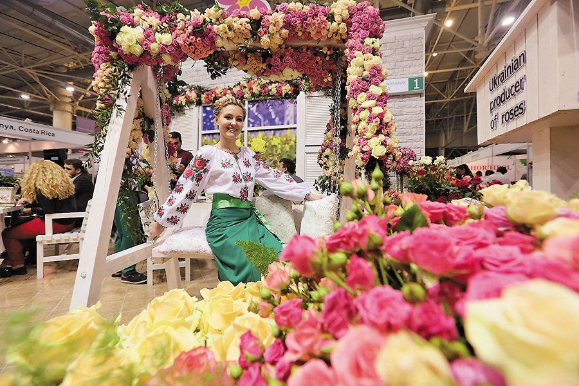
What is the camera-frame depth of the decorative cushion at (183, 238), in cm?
176.5
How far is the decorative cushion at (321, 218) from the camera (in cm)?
176.1
